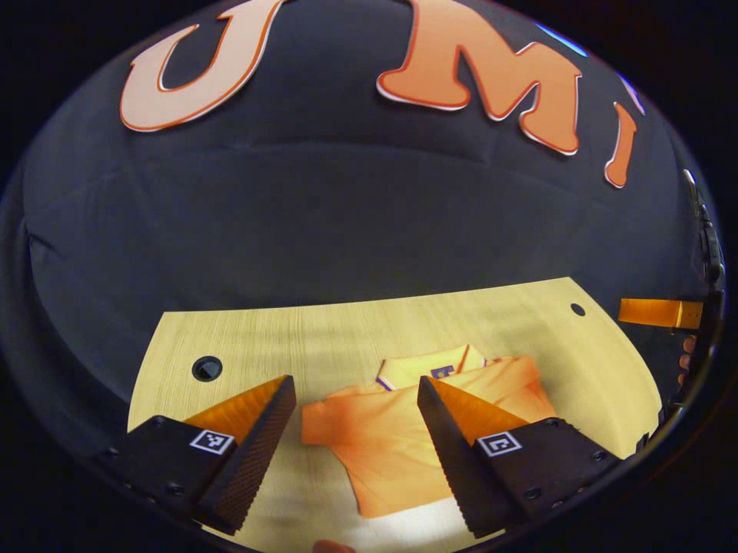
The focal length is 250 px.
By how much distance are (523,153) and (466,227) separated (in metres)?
0.182

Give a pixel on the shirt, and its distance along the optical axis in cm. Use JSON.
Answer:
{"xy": [396, 429], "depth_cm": 25.7}

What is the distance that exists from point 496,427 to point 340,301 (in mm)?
403

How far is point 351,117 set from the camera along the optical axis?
223 mm

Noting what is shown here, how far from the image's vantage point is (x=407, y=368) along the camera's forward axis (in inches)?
13.65

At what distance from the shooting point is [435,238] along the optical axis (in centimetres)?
38.8

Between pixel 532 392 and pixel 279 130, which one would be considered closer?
pixel 279 130

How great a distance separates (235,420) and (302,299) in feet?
1.207

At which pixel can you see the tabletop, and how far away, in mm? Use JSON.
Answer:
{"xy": [326, 337], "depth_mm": 396}

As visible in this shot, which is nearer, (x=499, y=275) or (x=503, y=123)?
(x=503, y=123)

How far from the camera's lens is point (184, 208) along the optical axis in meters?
0.259

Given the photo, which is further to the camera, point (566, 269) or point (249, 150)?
point (566, 269)

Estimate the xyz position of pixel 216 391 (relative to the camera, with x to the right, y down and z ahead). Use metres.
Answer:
(-0.225, 0.194, 0.276)

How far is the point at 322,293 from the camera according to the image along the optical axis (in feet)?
1.436

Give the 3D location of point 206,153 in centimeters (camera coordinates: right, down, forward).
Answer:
(-19.5, -17.4, 21.5)

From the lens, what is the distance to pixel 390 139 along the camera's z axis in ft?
0.834

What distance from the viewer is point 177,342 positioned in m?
0.336

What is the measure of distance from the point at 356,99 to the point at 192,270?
1.236ft

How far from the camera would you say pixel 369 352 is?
14.82 inches
